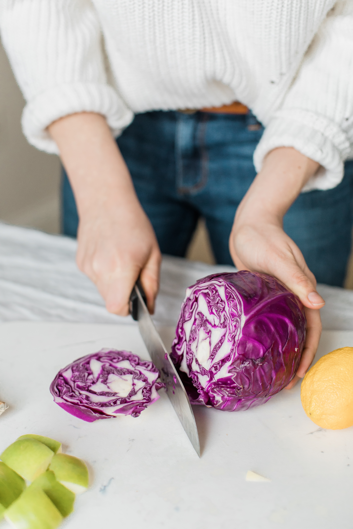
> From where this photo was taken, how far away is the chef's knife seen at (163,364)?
29.6in
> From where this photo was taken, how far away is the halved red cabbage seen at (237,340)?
26.9in
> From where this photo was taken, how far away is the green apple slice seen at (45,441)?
26.6in
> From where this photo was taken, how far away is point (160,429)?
27.8in
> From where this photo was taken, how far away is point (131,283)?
32.5in
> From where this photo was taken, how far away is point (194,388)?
28.5in
